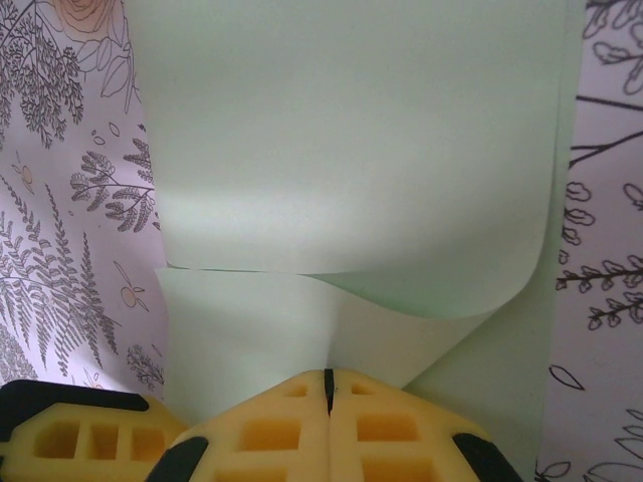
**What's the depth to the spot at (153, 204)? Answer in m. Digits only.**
0.117

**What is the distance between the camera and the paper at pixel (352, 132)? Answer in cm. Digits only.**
7.6

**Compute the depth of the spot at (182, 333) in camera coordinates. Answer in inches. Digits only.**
4.9

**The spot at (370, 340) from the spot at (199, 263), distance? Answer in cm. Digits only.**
5.5

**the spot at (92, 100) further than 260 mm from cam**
No

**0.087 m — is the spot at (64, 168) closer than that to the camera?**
No

